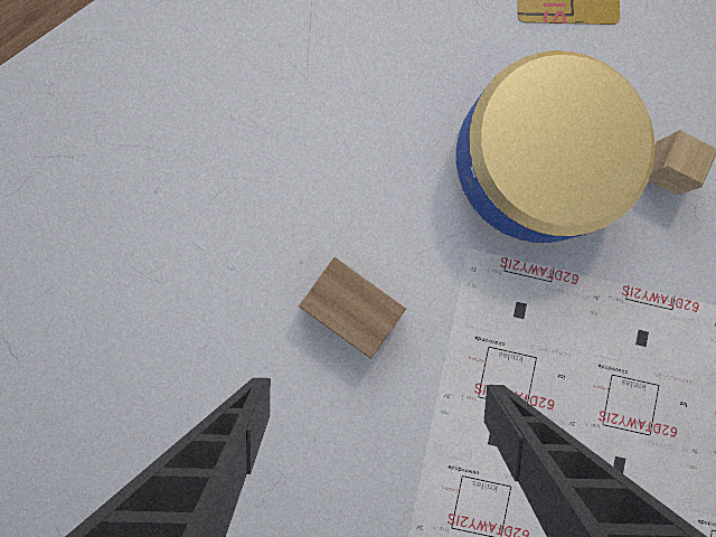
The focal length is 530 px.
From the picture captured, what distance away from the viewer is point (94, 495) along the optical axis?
0.806ft

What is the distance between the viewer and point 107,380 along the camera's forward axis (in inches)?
9.82

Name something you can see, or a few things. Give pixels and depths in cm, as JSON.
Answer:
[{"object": "cube", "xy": [681, 162], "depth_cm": 24.9}, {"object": "block", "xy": [352, 308], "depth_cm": 24.2}, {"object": "can", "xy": [555, 148], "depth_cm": 23.2}]

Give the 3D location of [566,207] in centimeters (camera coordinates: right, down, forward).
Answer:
(9.1, -2.7, 23.0)

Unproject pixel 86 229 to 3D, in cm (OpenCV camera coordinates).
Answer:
(-13.1, -1.9, 25.4)

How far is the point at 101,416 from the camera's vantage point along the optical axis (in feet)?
0.814

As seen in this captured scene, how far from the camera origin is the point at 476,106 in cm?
23.5

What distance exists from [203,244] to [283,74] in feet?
0.308

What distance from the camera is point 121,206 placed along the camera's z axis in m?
0.255

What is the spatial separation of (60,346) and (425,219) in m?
0.185

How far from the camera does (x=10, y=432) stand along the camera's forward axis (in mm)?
246

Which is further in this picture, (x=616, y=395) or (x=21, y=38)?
(x=21, y=38)

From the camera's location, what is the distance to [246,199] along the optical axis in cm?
25.8

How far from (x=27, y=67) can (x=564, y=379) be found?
0.305 meters

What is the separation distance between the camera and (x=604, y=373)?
0.858 feet

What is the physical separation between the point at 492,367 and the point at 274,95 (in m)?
0.173

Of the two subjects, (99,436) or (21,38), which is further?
(21,38)
